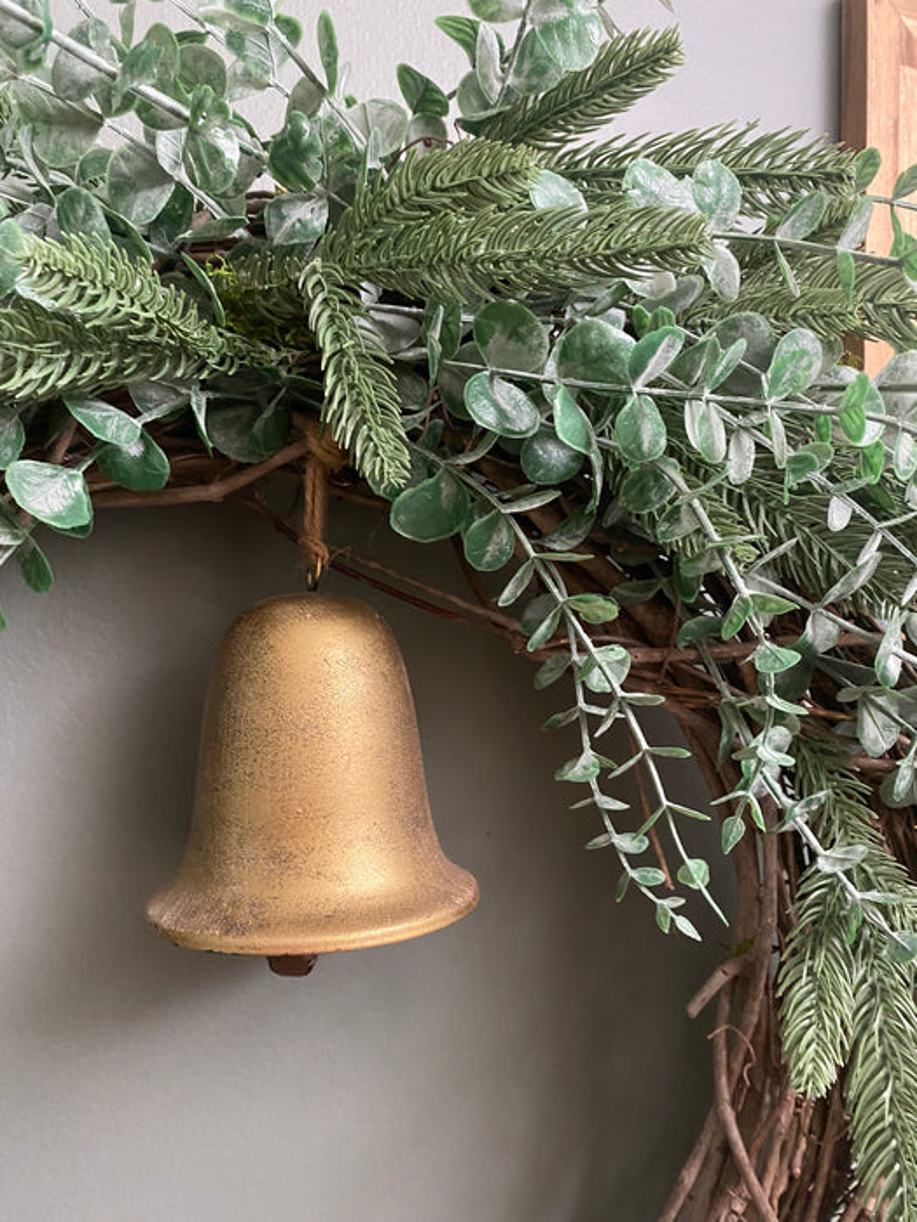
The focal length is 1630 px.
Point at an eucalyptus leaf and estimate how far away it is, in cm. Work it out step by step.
Location: (430, 508)
Endpoints: (392, 528), (467, 493)
Span in pixels = √((467 - 392)² + (528 - 493)²) = 83 px
Physical span ≈ 2.7 cm
Distance from the camera = focal length × physical span / span in pixels = 1630 × 2.7 / 83 = 53.0 cm
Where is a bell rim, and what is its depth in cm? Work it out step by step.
Location: (310, 938)
Endpoints: (152, 931), (477, 903)
Span in pixels = √((477 - 152)² + (931 - 903)²) = 326 px
Physical span ≈ 10.5 cm
Distance from the camera = focal length × physical span / span in pixels = 1630 × 10.5 / 326 = 52.5 cm
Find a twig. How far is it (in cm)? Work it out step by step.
Location: (198, 489)
Endpoints: (98, 507), (306, 451)
Span in pixels = √((306 - 98)² + (507 - 451)²) = 215 px
Physical span ≈ 7.5 cm
Distance from the camera = focal length × physical span / span in pixels = 1630 × 7.5 / 215 = 56.9 cm
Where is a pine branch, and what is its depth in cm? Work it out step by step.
Location: (524, 250)
Endpoints: (343, 264), (706, 236)
Span in pixels = √((706 - 343)² + (264 - 236)²) = 364 px
Physical span ≈ 10.3 cm
Distance from the camera = focal length × physical span / span in pixels = 1630 × 10.3 / 364 = 46.1 cm
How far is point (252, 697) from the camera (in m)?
0.554
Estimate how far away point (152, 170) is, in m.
0.498
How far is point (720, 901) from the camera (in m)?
0.710
